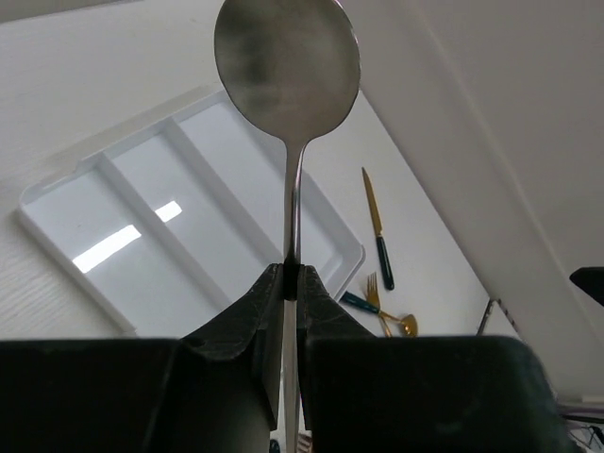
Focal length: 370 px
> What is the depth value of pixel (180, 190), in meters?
0.381 m
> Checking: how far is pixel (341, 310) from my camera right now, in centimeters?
9.4 cm
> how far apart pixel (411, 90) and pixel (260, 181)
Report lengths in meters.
0.320 m
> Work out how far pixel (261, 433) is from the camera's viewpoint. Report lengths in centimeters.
7.7 cm
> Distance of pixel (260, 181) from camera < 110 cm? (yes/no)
yes
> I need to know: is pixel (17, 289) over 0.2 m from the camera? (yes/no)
yes
